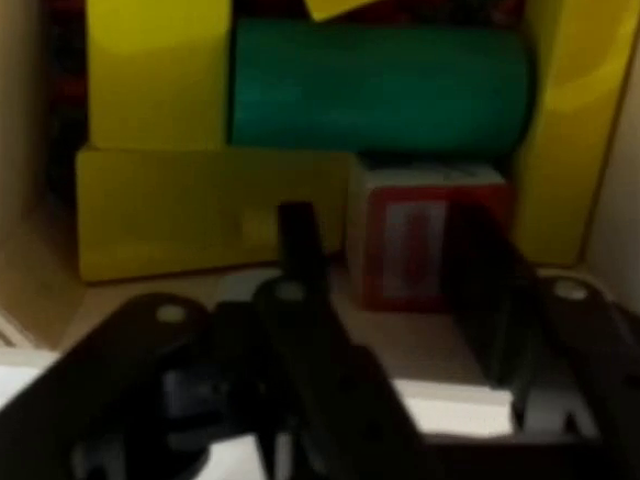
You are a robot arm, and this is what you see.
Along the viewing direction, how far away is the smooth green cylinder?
~16.2 centimetres
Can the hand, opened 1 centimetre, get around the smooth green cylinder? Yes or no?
no
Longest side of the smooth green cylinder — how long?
~6.0 centimetres
